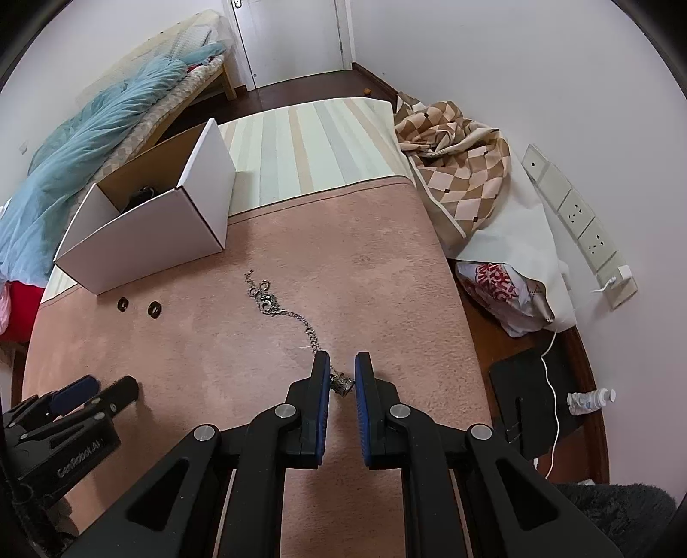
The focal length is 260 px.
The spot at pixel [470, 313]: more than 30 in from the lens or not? Nope
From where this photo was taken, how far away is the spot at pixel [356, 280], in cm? About 17.2 cm.
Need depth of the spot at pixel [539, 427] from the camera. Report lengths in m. 0.419 m.
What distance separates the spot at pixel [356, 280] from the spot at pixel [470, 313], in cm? Best guess: 52.6 cm.
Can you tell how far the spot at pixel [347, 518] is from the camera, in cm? The spot at pixel [347, 518] sits about 10.3 cm away.
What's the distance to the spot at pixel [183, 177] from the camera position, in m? Roughly 0.140 m from the viewpoint.
